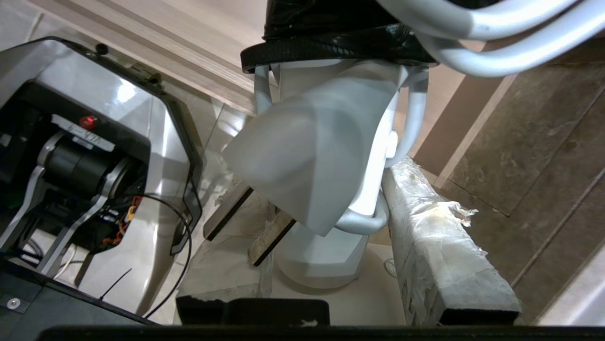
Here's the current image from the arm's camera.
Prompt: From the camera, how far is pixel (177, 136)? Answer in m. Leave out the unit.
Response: 0.631

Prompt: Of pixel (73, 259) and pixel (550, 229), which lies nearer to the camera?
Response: pixel (550, 229)

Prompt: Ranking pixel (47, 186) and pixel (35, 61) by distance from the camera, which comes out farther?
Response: pixel (47, 186)

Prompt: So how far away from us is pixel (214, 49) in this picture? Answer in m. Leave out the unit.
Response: 0.559

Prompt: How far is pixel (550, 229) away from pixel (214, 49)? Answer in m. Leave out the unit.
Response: 0.625

